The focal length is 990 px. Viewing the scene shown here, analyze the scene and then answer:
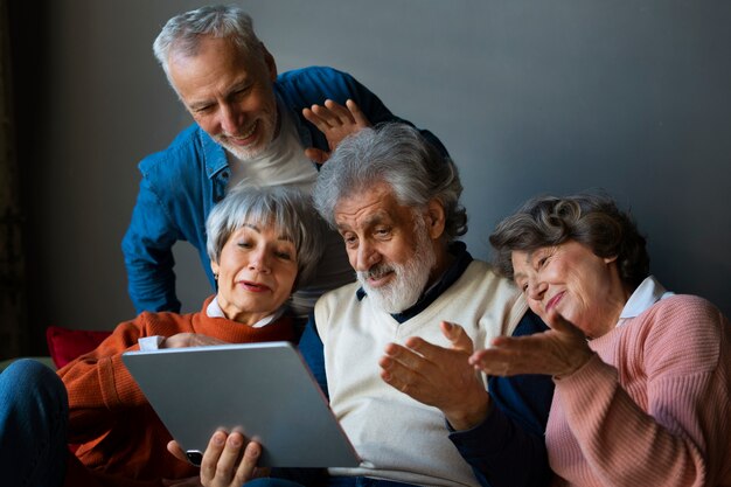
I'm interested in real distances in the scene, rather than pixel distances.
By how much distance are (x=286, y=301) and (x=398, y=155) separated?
57cm

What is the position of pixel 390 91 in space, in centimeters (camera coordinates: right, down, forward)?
(8, -48, 313)

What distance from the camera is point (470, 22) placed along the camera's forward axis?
2.98 meters

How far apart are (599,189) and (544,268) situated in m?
0.54

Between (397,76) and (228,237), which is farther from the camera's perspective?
(397,76)

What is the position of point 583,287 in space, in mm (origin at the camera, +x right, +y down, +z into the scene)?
(450, 92, 2049)

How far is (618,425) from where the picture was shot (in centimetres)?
155

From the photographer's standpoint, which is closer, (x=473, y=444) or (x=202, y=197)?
(x=473, y=444)

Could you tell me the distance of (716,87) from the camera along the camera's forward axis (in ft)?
8.77

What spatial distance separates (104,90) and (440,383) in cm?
236

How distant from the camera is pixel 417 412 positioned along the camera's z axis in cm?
208

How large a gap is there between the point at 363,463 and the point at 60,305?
2.12 meters

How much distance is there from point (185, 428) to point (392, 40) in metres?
1.58

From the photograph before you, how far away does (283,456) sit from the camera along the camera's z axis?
1.96 m

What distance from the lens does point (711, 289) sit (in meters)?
2.73

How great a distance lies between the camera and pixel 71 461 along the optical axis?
2.10m

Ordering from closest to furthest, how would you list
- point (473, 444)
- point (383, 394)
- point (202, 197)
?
1. point (473, 444)
2. point (383, 394)
3. point (202, 197)

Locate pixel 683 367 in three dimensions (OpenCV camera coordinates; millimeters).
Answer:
(539, 210, 1682)

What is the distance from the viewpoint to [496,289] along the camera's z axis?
7.23ft

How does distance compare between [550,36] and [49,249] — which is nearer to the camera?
[550,36]

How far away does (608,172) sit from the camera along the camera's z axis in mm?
2809

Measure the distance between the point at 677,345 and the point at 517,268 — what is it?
0.49 metres

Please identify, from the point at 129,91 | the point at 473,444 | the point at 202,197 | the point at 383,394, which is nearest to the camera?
the point at 473,444
